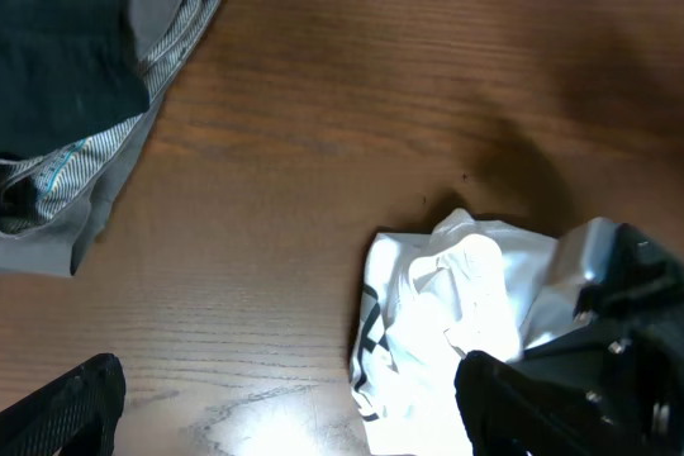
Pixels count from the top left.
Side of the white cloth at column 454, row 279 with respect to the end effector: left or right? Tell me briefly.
Confirmed: right.

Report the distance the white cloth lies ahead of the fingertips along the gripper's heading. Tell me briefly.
About 15.2 centimetres.

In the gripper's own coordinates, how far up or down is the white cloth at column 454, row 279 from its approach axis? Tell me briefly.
You'd move 7.3 centimetres down.

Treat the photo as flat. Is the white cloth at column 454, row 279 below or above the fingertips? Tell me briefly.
In the photo, the white cloth at column 454, row 279 is above the fingertips.

